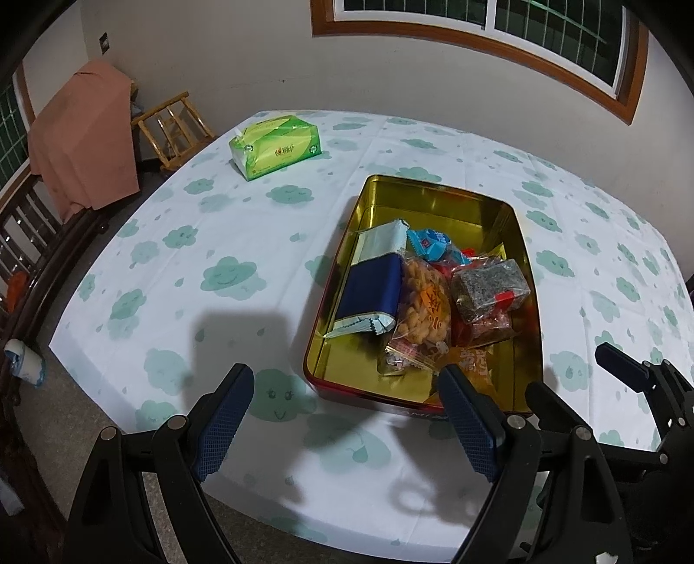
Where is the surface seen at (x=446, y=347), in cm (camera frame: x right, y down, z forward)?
(7.2, 3.7, 18.1)

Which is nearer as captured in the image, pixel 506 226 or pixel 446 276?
pixel 446 276

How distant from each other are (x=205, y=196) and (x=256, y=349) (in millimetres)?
282

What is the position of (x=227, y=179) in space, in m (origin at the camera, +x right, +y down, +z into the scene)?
(-0.194, -0.190, 0.380)

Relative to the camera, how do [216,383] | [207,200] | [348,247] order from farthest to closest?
[207,200], [348,247], [216,383]

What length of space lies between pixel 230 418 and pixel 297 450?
0.385 feet

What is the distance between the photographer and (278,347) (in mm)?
223

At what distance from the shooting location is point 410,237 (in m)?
0.235

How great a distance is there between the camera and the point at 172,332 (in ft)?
0.760

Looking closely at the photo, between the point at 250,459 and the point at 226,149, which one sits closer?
the point at 250,459

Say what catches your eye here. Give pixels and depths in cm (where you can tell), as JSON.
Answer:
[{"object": "wooden chair", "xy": [174, 128], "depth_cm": 110.4}, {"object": "gold tin box", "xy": [438, 204], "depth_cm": 28.7}, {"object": "green tissue pack", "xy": [278, 145], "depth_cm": 35.2}, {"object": "red label", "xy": [505, 298], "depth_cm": 17.4}, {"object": "small blue packet", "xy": [427, 243], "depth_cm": 21.9}, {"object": "dark wooden bench", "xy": [31, 243]}]

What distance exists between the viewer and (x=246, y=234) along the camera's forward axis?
0.302 meters

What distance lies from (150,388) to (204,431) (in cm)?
20.3

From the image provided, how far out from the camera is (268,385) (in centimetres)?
20.4

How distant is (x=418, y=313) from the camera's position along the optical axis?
181mm

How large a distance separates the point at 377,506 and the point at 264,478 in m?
0.087

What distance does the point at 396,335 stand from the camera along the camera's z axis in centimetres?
17.9

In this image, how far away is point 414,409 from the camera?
6.03 inches
